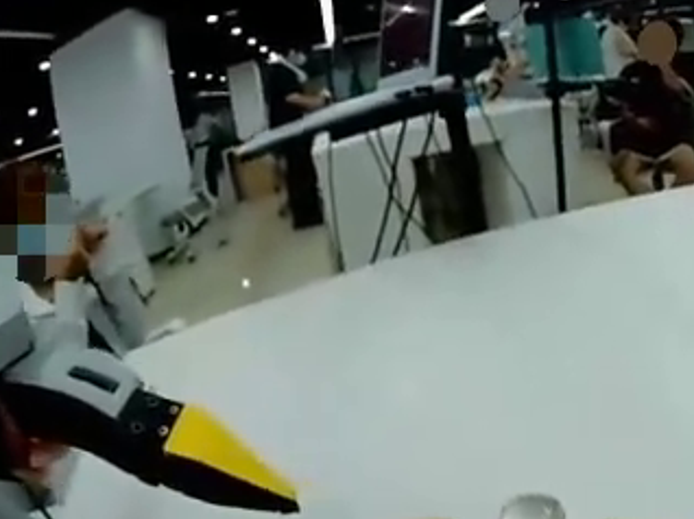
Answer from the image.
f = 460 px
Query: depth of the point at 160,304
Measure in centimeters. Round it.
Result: roughly 300 cm
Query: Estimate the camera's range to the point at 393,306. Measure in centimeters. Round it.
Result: roughly 40 cm
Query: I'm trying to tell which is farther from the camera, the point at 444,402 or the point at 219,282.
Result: the point at 219,282
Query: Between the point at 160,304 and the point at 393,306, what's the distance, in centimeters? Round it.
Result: roughly 295 cm
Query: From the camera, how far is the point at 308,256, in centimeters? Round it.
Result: roughly 294 cm
